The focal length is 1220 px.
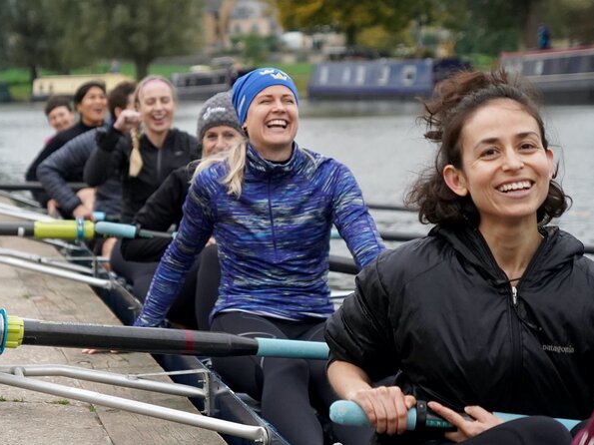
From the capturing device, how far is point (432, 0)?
58268 millimetres

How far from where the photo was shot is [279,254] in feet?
15.7

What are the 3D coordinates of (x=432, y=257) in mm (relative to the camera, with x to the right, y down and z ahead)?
(343, 89, 3072)

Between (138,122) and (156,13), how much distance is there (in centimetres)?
5362

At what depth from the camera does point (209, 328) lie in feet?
17.7

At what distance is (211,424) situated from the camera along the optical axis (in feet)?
13.6

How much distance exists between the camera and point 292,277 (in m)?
4.81

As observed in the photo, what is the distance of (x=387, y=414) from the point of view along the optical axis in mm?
2886

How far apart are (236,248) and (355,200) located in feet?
1.69

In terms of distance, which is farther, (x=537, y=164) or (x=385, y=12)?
(x=385, y=12)

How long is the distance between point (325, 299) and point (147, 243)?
6.95 feet

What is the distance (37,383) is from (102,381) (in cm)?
26

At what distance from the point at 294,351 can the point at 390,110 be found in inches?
1370

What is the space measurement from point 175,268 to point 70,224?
2.46 meters

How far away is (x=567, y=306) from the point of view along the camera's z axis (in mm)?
2967

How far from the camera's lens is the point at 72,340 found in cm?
413

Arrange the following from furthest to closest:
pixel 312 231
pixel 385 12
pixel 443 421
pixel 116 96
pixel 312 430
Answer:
pixel 385 12 → pixel 116 96 → pixel 312 231 → pixel 312 430 → pixel 443 421

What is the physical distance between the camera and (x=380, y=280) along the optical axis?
3089 millimetres

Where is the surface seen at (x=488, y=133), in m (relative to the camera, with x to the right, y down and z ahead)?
(0.48, -0.22, 3.02)

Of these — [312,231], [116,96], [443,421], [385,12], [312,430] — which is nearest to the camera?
[443,421]

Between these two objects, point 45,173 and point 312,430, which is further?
point 45,173

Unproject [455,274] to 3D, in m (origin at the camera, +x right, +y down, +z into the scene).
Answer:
(0.40, 0.13, 3.03)

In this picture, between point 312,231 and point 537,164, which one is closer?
point 537,164
